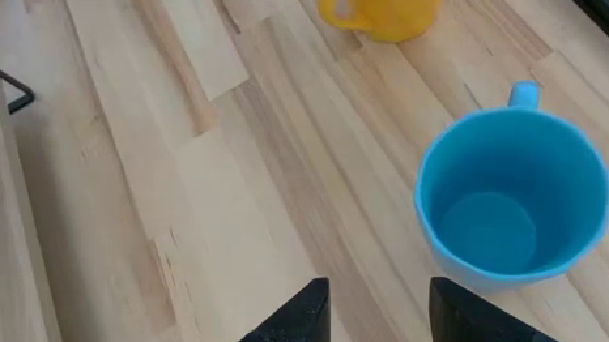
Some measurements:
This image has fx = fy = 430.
Do you know how far the fingertips are from the orange-yellow mug near (395,7)?
[A] 27.2 centimeters
[B] 7.4 centimeters
[C] 14.2 centimeters
[A] 27.2 centimeters
To center the handle near (354,22) on the gripper's axis, what sideways and vertical motion is required?
[A] left 0.4 centimeters and down 8.5 centimeters
[B] left 0.4 centimeters and up 8.5 centimeters
[B] left 0.4 centimeters and up 8.5 centimeters
Along the gripper's forward direction, how far do the fingertips have left to the handle near (354,22)?
[A] 38.6 centimeters
[B] 17.4 centimeters
[C] 11.6 centimeters
[D] 25.9 centimeters
[D] 25.9 centimeters
How far laterally do the gripper fingers have to travel to be aligned with the blue mug near (514,178)?
[A] right 9.4 centimeters
[B] left 9.4 centimeters
[A] right 9.4 centimeters
